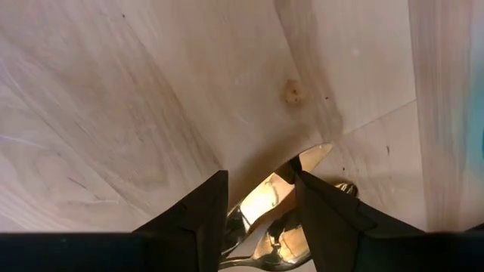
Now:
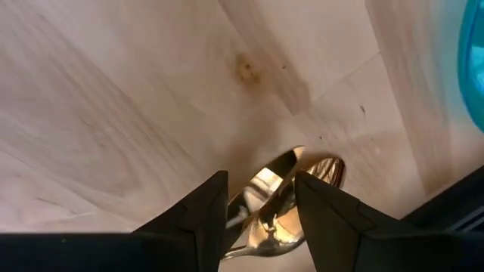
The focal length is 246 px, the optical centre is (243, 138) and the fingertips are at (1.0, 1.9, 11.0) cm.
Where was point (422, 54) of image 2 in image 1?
[454, 109]
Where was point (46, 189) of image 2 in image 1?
[80, 171]
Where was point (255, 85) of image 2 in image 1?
[297, 109]
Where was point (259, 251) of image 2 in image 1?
[261, 264]
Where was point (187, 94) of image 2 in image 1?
[232, 105]
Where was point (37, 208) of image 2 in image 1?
[66, 187]
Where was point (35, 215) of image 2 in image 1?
[62, 194]
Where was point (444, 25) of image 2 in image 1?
[480, 88]
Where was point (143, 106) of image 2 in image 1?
[189, 110]
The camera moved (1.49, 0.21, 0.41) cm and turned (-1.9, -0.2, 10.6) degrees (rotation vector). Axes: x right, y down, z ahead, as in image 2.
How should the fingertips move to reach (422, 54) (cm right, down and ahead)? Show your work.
Match in image 1: (454, 109)
Lens distortion: small
Corrected for the turn = (454, 109) rotated by (1.9, 0.2, -10.6) degrees = (447, 62)
Shift in x = 447 − 422 = 25 px
Pixels from centre = 447 − 243 = 204 px
Depth = (focal length × move right − pixels from centre × move ahead) ÷ shift = (246 × 1.49 − 204 × 0.41) ÷ 25 = (366.54 − 83.64) ÷ 25 = 282.9 ÷ 25 = 11.3 cm
Right of the camera = (x − centre x) × depth ÷ focal length = (422 − 243) × 11.3 ÷ 246 = 8.2 cm
Down from the camera = (y − centre y) × depth ÷ focal length = (54 − 138) × 11.3 ÷ 246 = -3.9 cm
From the fingertips = (right, down, depth) − fingertips = (8.2, -3.9, 11.3) − (1.0, 1.9, 11.0) = (7.2, -5.8, 0.3) cm
Between the fingers? no
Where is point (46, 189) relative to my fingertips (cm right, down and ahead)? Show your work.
Match in image 1: (80, 171)
Lens distortion: small
Corrected for the turn = (80, 171) rotated by (1.9, 0.2, -10.6) degrees = (90, 192)
Shift in x = 90 − 46 = 44 px
Pixels from centre = 90 − 243 = -153 px
Depth = (focal length × move right − pixels from centre × move ahead) ÷ shift = (246 × 1.49 − (-153) × 0.41) ÷ 44 = (366.54 − (-62.73)) ÷ 44 = 429.27 ÷ 44 = 9.8 cm
Right of the camera ≈ -8.0 cm
Down from the camera ≈ 2.0 cm
From the fingertips = (right, down, depth) − fingertips = (-8.0, 2.0, 9.8) − (1.0, 1.9, 11.0) = (-9.0, 0.1, -1.2) cm
Between the fingers? no
